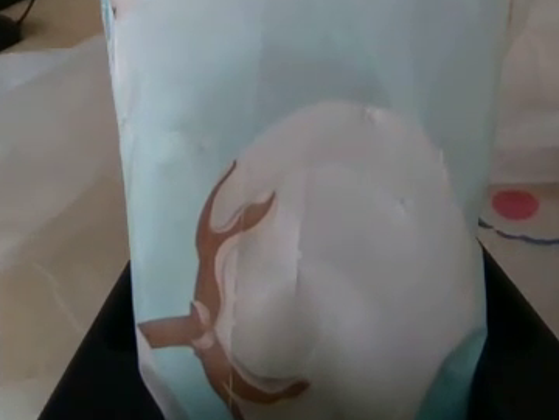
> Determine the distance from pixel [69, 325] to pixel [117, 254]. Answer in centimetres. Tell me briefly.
Pixel [69, 325] and pixel [117, 254] sit about 3.8 cm from each other.
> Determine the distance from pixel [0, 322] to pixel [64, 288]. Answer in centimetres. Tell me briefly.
Pixel [0, 322] and pixel [64, 288] sit about 2.7 cm from each other.
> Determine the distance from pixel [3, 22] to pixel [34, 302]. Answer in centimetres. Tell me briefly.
Pixel [3, 22] and pixel [34, 302] sit about 34.8 cm from each other.
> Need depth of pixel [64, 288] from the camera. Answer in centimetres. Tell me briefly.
Pixel [64, 288] sits 21.1 cm from the camera.
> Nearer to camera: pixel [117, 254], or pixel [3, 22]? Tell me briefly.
In the comparison between pixel [117, 254] and pixel [3, 22], the closer to the camera is pixel [117, 254].
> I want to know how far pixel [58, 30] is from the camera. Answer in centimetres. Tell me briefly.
The z-distance from the camera to pixel [58, 30] is 45.0 cm.
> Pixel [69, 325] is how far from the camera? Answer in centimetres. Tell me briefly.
Relative to the camera, pixel [69, 325] sits at a depth of 20.1 cm.
